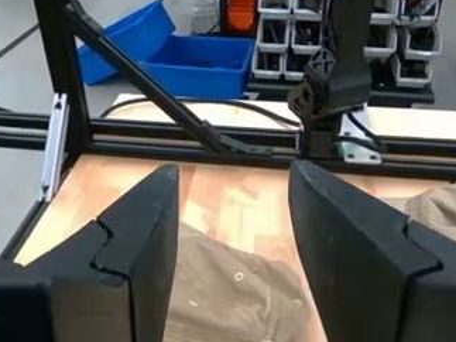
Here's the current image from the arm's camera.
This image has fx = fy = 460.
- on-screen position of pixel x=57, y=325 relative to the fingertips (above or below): Below.
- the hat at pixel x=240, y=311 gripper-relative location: Right by 3.5 cm, then down by 26.1 cm, then forward by 22.0 cm.
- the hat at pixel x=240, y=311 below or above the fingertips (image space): Below.
